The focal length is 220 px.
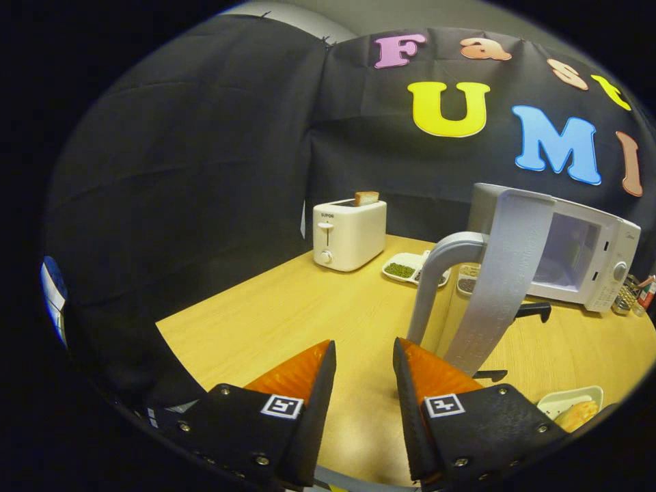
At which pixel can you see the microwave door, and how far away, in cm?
[504, 280], 9.2 cm

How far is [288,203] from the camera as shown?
885 millimetres

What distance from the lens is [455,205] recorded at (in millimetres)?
673

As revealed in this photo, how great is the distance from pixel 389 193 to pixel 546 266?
1.983 ft

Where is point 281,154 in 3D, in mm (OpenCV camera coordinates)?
(-191, -395, 777)

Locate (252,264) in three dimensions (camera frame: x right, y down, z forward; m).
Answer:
(-0.288, 0.077, 0.811)

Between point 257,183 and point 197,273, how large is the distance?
40.1 centimetres

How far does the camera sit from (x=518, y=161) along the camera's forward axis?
487 millimetres

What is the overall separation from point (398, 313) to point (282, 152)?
0.755 metres

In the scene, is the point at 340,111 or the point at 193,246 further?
the point at 340,111

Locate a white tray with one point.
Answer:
(566, 396)

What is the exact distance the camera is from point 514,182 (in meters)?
0.523

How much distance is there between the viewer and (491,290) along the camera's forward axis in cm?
9.8

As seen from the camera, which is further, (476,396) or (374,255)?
(374,255)

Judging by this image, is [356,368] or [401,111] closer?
[356,368]

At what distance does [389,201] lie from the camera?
79.8 centimetres

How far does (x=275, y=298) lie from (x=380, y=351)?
0.232 m

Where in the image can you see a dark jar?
(622, 305)

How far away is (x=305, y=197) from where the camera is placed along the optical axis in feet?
3.146

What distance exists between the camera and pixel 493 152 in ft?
1.768
